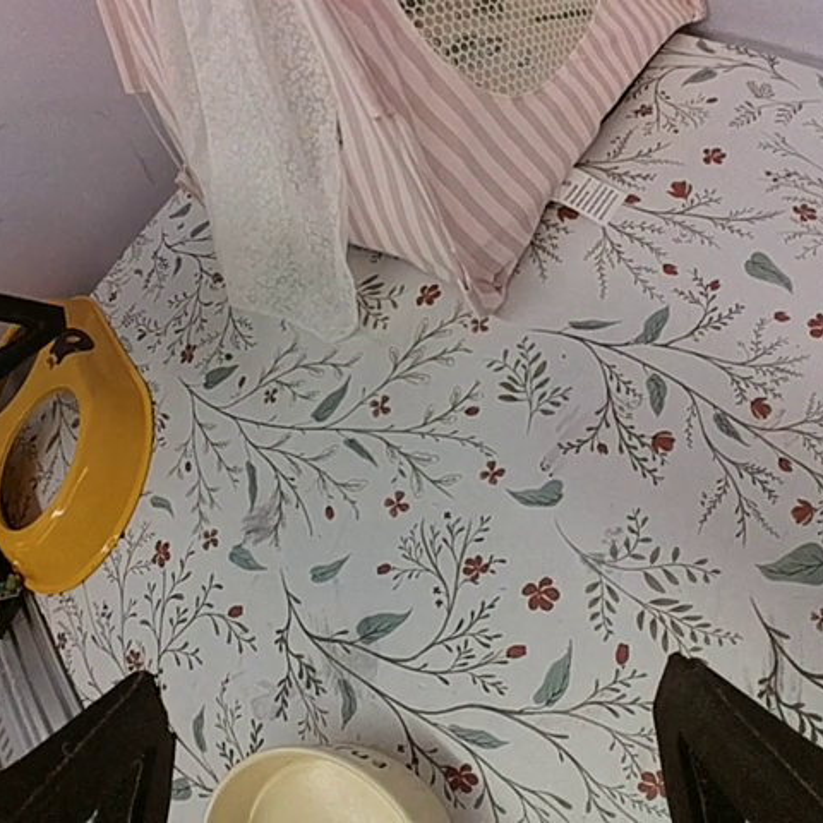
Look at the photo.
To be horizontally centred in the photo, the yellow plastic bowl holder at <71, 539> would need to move right.
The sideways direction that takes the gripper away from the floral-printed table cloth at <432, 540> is left.
